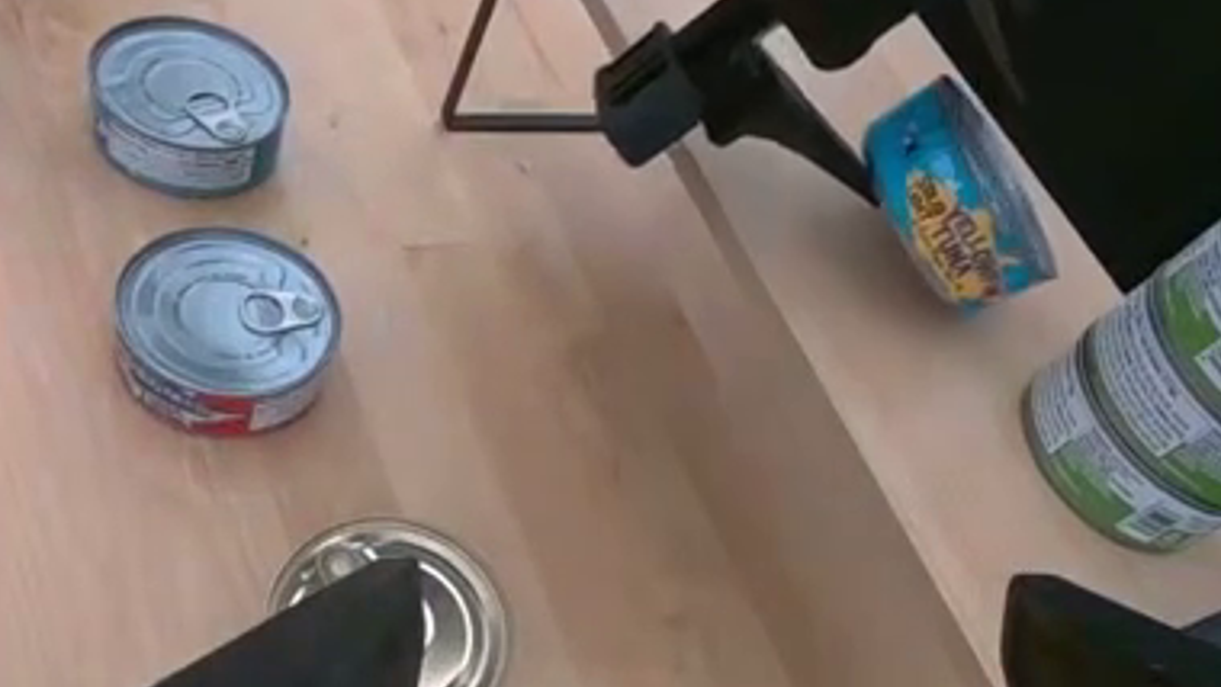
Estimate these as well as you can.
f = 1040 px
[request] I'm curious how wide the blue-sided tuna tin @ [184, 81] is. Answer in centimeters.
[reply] 8.2 cm.
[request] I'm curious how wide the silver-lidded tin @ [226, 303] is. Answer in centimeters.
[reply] 8.2 cm.
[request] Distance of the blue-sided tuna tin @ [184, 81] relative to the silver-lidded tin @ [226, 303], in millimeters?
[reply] 127 mm.
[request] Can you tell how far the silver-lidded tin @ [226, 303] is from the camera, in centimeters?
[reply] 41.8 cm.
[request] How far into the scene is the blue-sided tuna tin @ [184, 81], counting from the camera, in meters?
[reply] 0.471 m.
